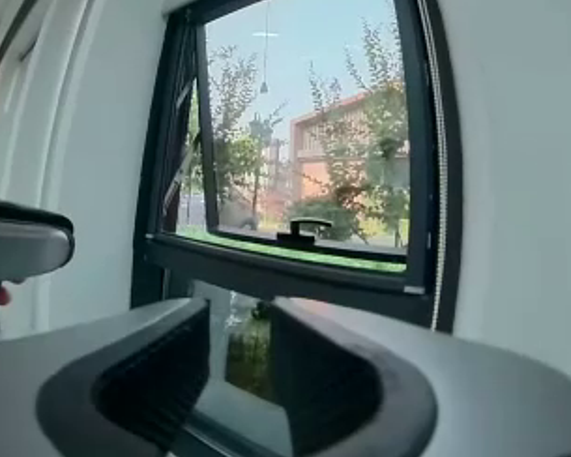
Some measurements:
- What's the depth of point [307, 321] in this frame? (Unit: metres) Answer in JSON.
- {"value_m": 0.094}
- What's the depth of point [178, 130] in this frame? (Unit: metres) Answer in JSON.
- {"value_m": 0.810}
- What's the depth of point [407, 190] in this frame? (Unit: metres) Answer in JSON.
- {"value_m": 0.664}
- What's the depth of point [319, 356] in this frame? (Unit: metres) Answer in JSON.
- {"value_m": 0.089}
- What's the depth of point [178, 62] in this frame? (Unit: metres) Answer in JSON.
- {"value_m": 0.736}
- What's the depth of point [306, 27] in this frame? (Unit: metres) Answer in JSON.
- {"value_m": 0.660}
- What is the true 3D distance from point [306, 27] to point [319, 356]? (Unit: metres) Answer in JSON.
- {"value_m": 0.824}
